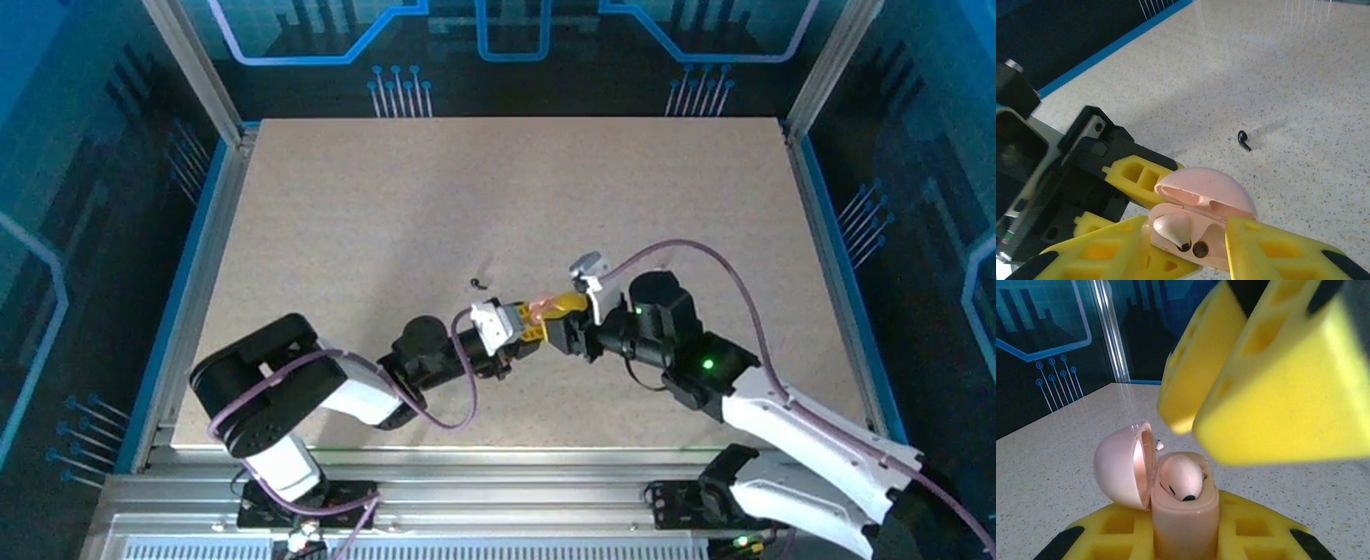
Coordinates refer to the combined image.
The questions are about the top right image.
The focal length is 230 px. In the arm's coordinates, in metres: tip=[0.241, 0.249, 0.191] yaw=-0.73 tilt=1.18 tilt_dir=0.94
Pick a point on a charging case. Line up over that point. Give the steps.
Charging case: at (1207, 196)
Spot straight below the gripper: (1192, 234)
Gap right in the image: about 0.010 m
Gap up in the image: about 0.010 m
Image right, in the arm's axes = (cos(yaw), sin(yaw)) = (cos(-0.73), sin(-0.73)) = (0.745, -0.667)
Image up, in the arm's axes = (-sin(yaw), cos(yaw)) = (0.667, 0.745)
Move = gap right * image right + gap up * image up = 0.010 * (0.745, -0.667) + 0.010 * (0.667, 0.745) = (0.014, 0.001) m
Target = tip + move = (0.241, 0.249) + (0.014, 0.001) = (0.255, 0.250) m
Distance to move = sqrt(0.014^2 + 0.001^2) = 0.014 m
Lined up to begin with (within 0.02 m)? 0.014 < 0.02, so yes
